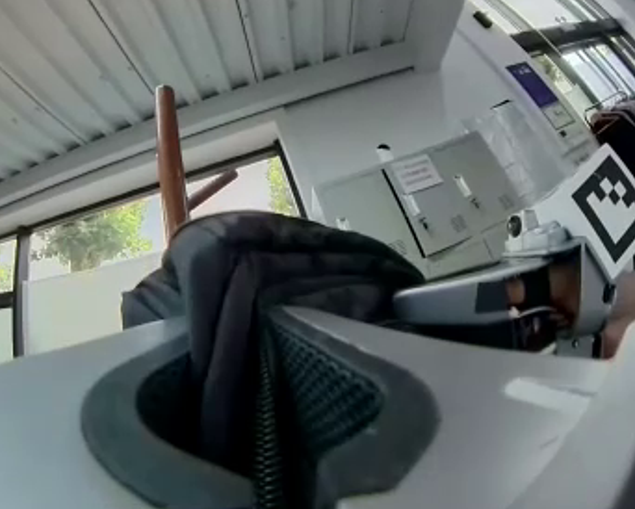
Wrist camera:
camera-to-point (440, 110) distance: 6.4 ft
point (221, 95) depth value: 5.8 ft
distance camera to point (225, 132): 6.0 ft
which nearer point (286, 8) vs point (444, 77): point (286, 8)
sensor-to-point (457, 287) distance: 0.7 ft
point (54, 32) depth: 2.5 ft
